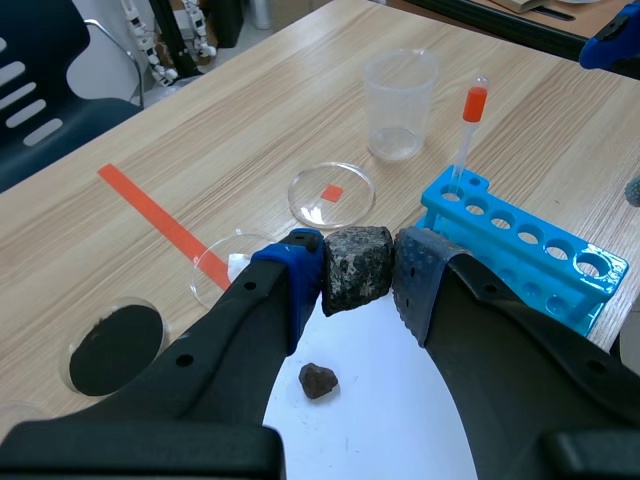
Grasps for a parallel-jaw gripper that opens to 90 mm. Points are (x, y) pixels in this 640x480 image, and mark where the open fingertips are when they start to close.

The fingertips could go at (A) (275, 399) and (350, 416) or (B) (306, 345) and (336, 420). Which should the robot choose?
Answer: B

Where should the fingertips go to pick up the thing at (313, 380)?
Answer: [[287, 390], [349, 373]]

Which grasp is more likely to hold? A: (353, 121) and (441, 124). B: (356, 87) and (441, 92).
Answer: B

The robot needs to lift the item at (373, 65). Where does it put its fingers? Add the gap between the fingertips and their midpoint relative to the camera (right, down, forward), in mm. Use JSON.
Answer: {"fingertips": [[355, 90], [441, 94]], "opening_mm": 90, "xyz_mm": [79, -164, 415]}

